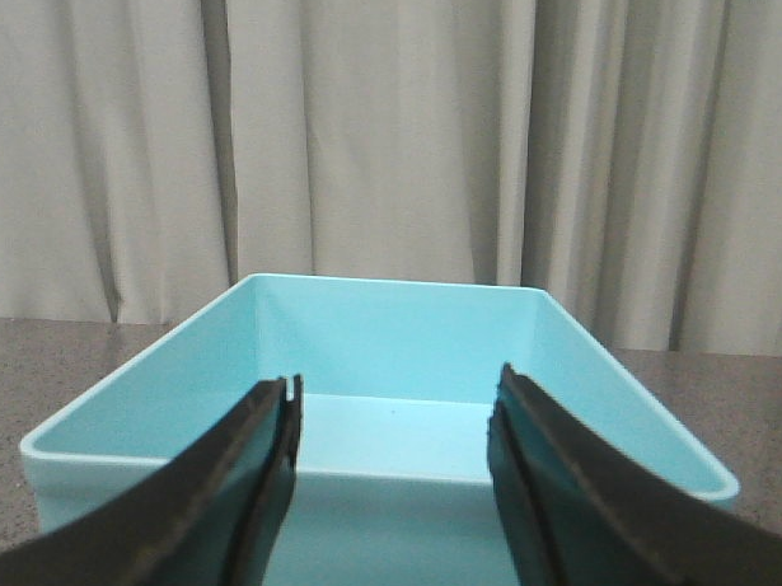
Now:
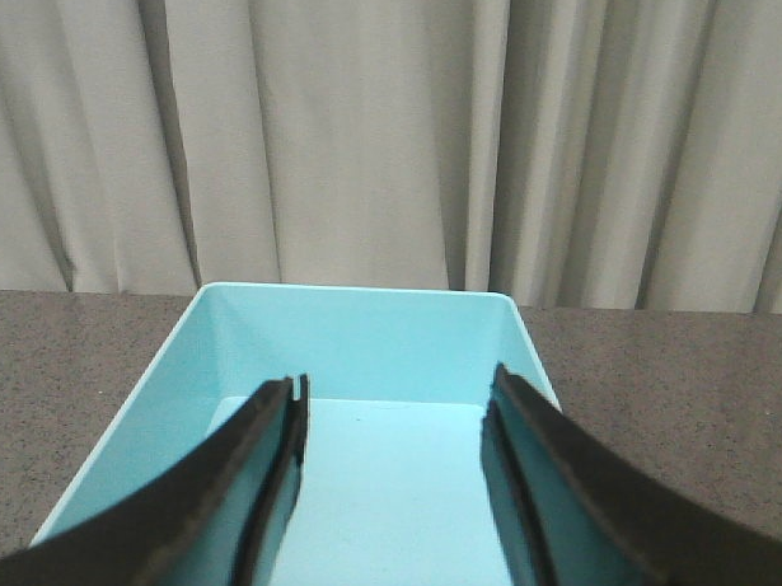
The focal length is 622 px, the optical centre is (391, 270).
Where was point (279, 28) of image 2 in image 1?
[323, 79]
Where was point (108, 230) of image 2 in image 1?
[156, 263]
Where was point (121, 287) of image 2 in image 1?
[163, 319]
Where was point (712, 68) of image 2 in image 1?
[722, 114]
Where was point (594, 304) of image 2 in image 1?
[627, 344]
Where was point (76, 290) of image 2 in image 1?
[120, 321]
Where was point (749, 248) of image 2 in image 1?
[778, 286]
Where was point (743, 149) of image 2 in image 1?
[760, 187]
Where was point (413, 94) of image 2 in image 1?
[444, 133]
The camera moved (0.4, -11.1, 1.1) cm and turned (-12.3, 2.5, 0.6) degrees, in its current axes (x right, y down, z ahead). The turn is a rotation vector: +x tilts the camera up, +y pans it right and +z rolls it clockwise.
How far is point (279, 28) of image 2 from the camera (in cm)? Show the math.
In image 1: (323, 79)
Lens distortion: small
Without the rotation = (323, 79) rotated by (12.3, -2.5, -0.6) degrees = (284, -81)
Disparity in y = -81 - 28 = -109 px
Pixels from centre = -81 - 270 = -351 px
Depth = (focal length * move down - pixels from centre * move ahead) / disparity = (622 * (-11.1) - (-351) * 1.1) / (-109) = (-6904.2 - (-386.1)) / (-109) = -6518.1 / (-109) = 59.8 cm
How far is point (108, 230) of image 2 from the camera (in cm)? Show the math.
In image 1: (156, 263)
Lens distortion: small
Without the rotation = (156, 263) rotated by (12.3, -2.5, -0.6) degrees = (117, 128)
Disparity in y = 128 - 230 = -102 px
Pixels from centre = 128 - 270 = -142 px
Depth = (focal length * move down - pixels from centre * move ahead) / disparity = (622 * (-11.1) - (-142) * 1.1) / (-102) = (-6904.2 - (-156.2)) / (-102) = -6748 / (-102) = 66.2 cm
